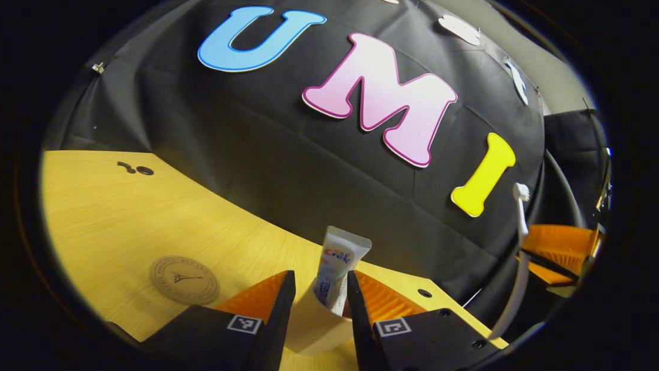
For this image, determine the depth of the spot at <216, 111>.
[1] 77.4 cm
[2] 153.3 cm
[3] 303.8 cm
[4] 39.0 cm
4
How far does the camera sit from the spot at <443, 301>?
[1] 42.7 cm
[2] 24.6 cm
1
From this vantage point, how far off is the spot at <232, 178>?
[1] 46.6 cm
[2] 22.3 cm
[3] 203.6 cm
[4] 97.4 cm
1
